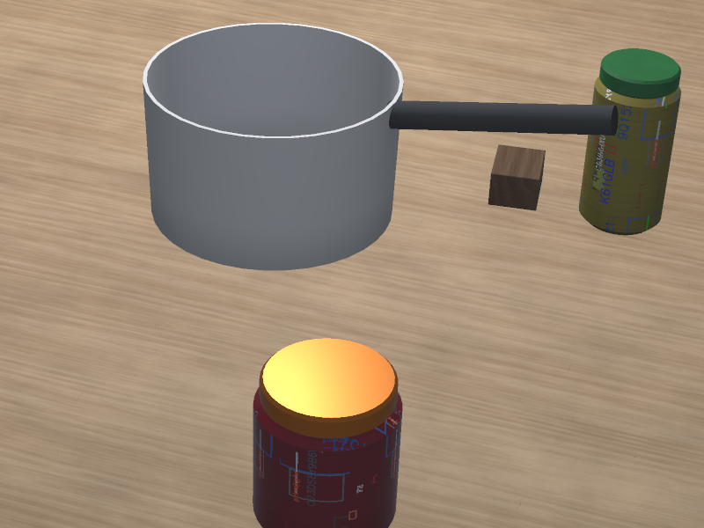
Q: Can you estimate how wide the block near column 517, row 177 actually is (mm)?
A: about 40 mm
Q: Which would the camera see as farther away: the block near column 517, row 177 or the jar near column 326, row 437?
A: the block
